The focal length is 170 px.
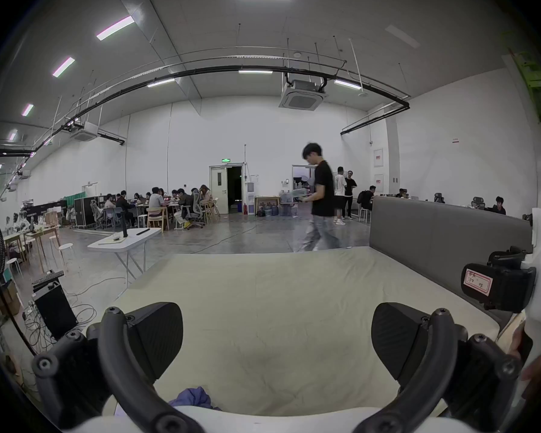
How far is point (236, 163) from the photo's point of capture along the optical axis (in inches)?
273.45

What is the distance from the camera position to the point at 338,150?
7.307 meters

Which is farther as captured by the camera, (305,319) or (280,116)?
(280,116)

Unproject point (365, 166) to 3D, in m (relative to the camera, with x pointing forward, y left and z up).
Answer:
(7.540, -4.744, 2.557)

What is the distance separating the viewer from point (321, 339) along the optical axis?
1.742 feet

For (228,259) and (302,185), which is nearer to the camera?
(228,259)

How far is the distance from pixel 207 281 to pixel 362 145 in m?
9.080

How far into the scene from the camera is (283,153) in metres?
7.090

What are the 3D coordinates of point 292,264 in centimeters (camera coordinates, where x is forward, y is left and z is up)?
(123.9, -16.3, -36.0)

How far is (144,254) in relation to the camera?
1.194m

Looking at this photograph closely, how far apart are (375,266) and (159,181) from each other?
8260 mm

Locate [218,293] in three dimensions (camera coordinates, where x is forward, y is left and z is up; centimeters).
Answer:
(86.4, 29.0, -42.6)

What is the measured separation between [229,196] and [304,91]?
5.639m

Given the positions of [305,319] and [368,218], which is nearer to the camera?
[305,319]

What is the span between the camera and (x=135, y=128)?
6038 mm

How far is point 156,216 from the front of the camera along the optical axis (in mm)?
4109

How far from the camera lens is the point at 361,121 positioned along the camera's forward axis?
715.7cm

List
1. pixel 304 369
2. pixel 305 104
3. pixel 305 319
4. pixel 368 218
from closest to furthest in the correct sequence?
pixel 304 369 → pixel 305 319 → pixel 305 104 → pixel 368 218

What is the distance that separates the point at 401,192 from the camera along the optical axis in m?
5.179

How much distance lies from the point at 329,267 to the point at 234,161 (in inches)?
262.04

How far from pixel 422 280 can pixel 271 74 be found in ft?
23.255

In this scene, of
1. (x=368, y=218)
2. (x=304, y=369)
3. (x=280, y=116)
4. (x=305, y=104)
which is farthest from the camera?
(x=280, y=116)

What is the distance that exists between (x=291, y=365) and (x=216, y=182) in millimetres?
7288
